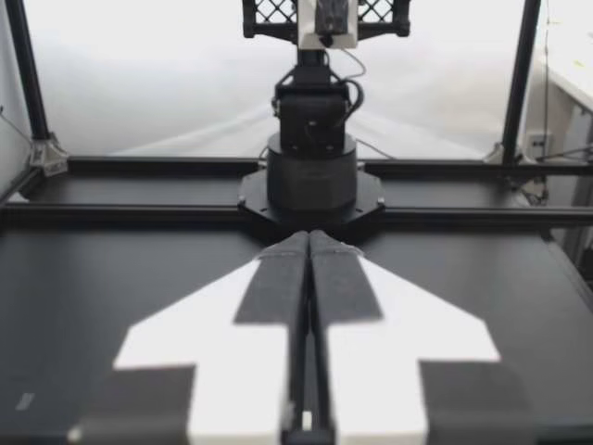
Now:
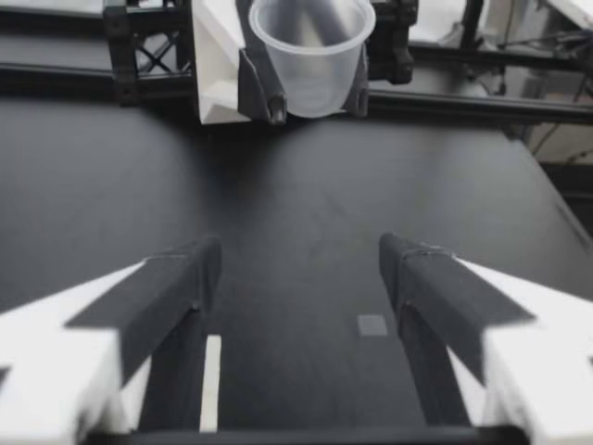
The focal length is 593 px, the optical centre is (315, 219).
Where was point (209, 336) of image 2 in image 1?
[306, 410]
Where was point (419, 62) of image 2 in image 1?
[468, 178]
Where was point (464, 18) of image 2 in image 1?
[503, 139]
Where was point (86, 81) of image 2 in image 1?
[202, 214]
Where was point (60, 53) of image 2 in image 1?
[180, 192]
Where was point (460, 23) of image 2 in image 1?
[500, 144]
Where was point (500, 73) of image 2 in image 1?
[542, 182]
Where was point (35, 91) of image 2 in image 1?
[164, 224]
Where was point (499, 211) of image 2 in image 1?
[535, 305]
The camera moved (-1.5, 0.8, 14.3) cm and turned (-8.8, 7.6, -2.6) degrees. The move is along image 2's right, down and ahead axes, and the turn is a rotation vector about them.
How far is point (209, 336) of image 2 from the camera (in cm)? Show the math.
Same point in image 1: (306, 410)
Lens distortion: small
Without the rotation = (306, 410) rotated by (8.8, -7.6, 2.6) degrees = (222, 313)
Disparity in y = 313 - 336 = -23 px
Pixels from centre = 313 - 219 = 94 px
Depth = (focal length * move down - pixels from centre * move ahead) / disparity = (593 * 0.8 - 94 * 14.3) / (-23) = (474.4 - 1344.2) / (-23) = -869.8 / (-23) = 37.8 cm
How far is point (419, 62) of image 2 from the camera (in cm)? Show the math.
Same point in image 1: (468, 178)
Lens distortion: small
Without the rotation = (468, 178) rotated by (8.8, -7.6, 2.6) degrees = (392, 92)
Disparity in y = 92 - 62 = 30 px
Pixels from centre = 92 - 219 = -127 px
Depth = (focal length * move down - pixels from centre * move ahead) / disparity = (593 * 0.8 - (-127) * 14.3) / 30 = (474.4 - (-1816.1)) / 30 = 2290.5 / 30 = 76.3 cm
